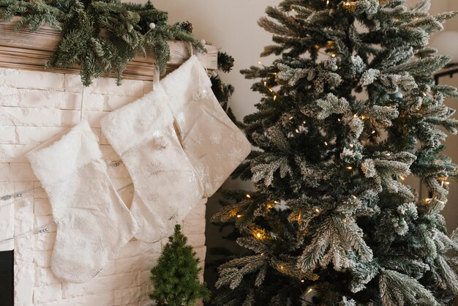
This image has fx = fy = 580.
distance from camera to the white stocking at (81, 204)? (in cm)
179.9 cm
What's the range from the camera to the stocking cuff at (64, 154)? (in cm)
173.5 cm
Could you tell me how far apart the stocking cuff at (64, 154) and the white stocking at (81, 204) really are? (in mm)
171 mm
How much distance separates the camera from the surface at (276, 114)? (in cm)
191.3 cm
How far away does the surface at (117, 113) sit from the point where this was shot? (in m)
1.825 m
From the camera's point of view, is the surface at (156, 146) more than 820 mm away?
yes
